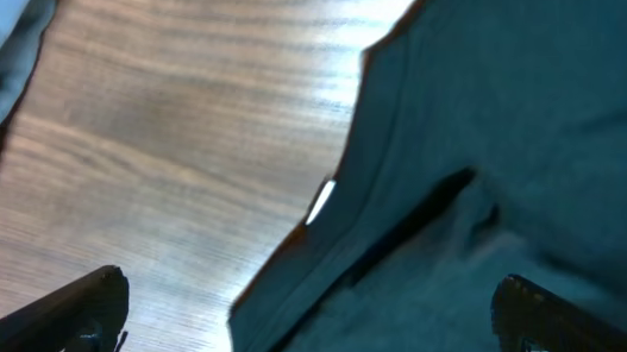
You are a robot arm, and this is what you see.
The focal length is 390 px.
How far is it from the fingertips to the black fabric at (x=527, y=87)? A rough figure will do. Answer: 17cm
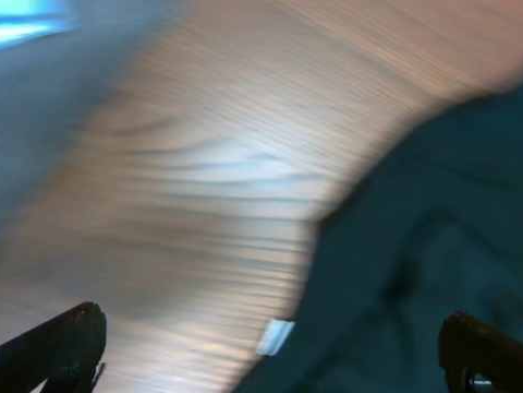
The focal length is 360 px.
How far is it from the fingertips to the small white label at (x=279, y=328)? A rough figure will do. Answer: 16cm
